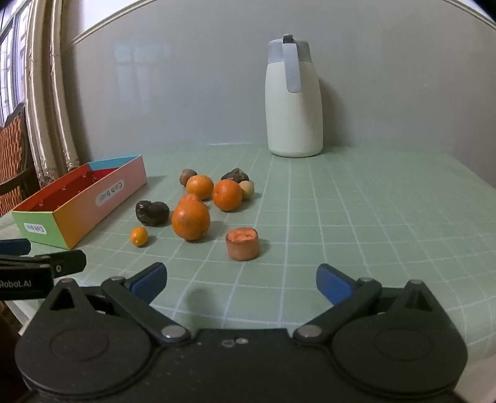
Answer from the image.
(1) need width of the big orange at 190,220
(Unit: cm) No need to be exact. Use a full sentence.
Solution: The big orange at 190,220 is roughly 4 centimeters across.
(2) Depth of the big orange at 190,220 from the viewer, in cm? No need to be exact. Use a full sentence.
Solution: Relative to the camera, the big orange at 190,220 sits at a depth of 22 centimeters.
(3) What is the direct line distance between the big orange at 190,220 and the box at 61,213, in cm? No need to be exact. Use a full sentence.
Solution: Going straight from the big orange at 190,220 to the box at 61,213 covers 18 centimeters.
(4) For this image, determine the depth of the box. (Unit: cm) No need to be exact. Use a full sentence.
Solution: The depth of the box is 22 centimeters.
